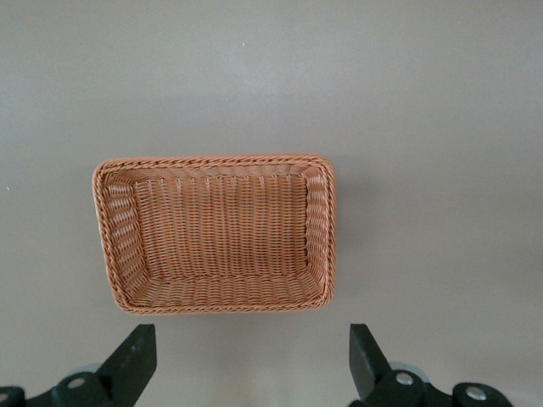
Relative to my fingertips, how far to the side is the brown basket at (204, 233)? Give it in meters. Reply in plain English. Answer: 0.104 metres to the left, approximately.
Advance the TCP 0.9 metres along its approach direction: would it remain short of the brown basket? Answer: nope
